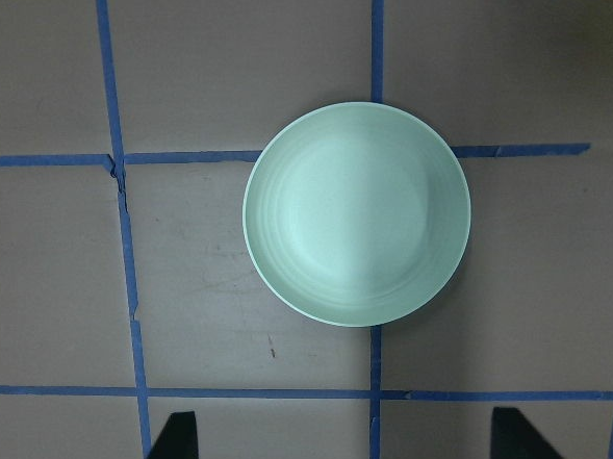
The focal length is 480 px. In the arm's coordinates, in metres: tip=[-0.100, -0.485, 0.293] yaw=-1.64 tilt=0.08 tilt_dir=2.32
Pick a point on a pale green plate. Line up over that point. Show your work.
Pale green plate: at (357, 201)
Where the gripper would land: (335, 257)
Offset right in the picture ≈ 0.020 m
Offset up in the picture ≈ 0.053 m
Picture right, in the arm's axes = (cos(yaw), sin(yaw)) = (cos(-1.64), sin(-1.64)) = (-0.069, -0.998)
Picture up, in the arm's axes = (-sin(yaw), cos(yaw)) = (0.998, -0.069)
Move = offset right · picture right + offset up · picture up = 0.020 · (-0.069, -0.998) + 0.053 · (0.998, -0.069) = (0.052, -0.024) m
New position = tip + move = (-0.100, -0.485) + (0.052, -0.024) = (-0.048, -0.509) m
Distance to move = √(0.052² + (-0.024)²) = 0.057 m
Lined up to begin with (within 0.02 m)? 0.057 ≥ 0.02, so no
